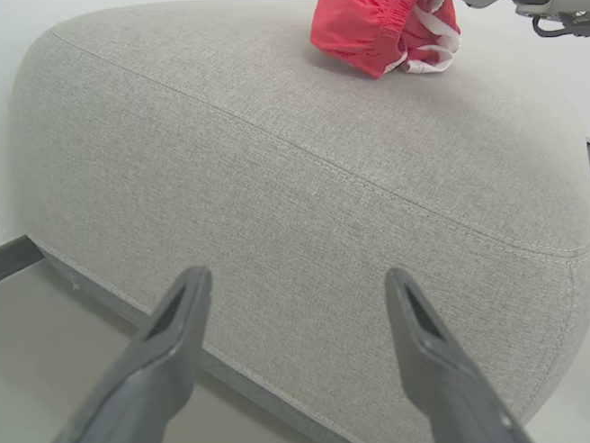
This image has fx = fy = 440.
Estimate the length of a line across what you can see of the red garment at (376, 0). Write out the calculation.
Real span ≈ 11.1 cm
Edge pixels: (318, 0), (451, 0)
Span in pixels = 451 - 318 = 133 px
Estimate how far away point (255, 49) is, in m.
0.385
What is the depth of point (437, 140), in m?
0.338
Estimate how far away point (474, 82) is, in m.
0.453
